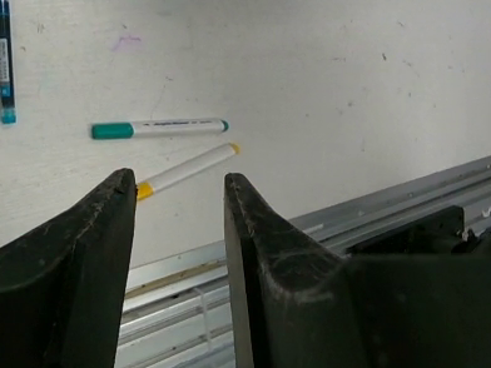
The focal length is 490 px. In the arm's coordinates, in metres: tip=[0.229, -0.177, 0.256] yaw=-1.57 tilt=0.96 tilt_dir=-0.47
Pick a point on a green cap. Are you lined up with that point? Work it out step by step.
Green cap: pixel (109, 132)
Going straight down, the gripper lands at: (10, 131)
Offset right in the image ≈ 0.072 m
Offset up in the image ≈ -0.003 m
Image right, in the arm's axes = (cos(yaw), sin(yaw)) = (cos(-1.57), sin(-1.57)) = (0.001, -1.000)
Image up, in the arm's axes = (-sin(yaw), cos(yaw)) = (1.000, 0.001)
Move = offset right * image right + offset up * image up = 0.072 * (0.001, -1.000) + (-0.003) * (1.000, 0.001) = (-0.003, -0.072) m
Target = tip + move = (0.229, -0.177) + (-0.003, -0.072) = (0.226, -0.249) m
Length of the move = sqrt((-0.003)^2 + (-0.072)^2) = 0.072 m
Lined up (within 0.02 m)? 0.072 >= 0.02, so no
